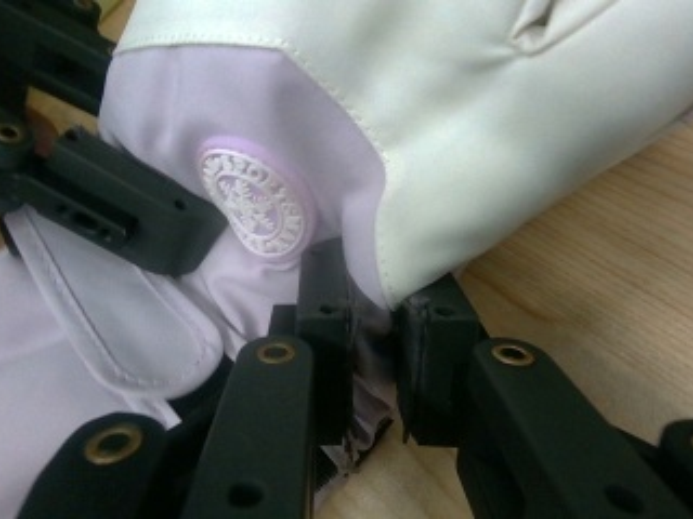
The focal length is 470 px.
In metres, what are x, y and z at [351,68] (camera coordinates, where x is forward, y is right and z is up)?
(0.071, 0.001, 0.029)

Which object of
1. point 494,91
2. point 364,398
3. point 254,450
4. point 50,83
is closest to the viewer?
point 254,450

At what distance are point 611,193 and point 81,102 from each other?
5.96 inches

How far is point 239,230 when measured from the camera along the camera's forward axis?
92 mm

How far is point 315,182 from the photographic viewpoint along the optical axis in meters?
0.084

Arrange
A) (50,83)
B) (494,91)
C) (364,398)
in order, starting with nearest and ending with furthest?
(494,91) < (364,398) < (50,83)

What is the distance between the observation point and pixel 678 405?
0.113m

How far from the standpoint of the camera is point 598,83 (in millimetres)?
64

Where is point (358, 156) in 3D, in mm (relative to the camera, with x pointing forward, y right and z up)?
(79, 2, 17)

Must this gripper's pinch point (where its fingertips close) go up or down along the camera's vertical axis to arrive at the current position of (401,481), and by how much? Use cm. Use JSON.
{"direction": "down", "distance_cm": 5.0}

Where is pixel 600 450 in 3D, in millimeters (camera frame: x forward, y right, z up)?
(52, 28, -21)

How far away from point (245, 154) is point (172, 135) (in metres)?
0.015

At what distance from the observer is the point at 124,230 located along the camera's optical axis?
87mm

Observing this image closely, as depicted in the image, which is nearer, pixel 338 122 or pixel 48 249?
pixel 338 122

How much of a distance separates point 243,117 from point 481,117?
4.2 centimetres

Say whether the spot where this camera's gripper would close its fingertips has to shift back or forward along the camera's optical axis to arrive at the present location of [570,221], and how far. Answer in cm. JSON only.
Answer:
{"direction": "forward", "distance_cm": 2.1}

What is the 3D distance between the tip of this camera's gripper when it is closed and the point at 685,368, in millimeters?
80

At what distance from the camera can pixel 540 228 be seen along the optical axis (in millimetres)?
135

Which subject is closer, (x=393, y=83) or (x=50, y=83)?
(x=393, y=83)

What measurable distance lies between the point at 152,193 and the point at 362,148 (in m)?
0.040

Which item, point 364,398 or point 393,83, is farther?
point 364,398

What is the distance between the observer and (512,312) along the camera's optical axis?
0.128 m

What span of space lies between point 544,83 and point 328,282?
4.5 centimetres

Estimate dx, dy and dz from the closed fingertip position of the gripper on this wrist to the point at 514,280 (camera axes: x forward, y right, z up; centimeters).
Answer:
(1.9, 4.3, 0.1)

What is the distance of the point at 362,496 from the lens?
0.394ft

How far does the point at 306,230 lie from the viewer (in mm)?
91
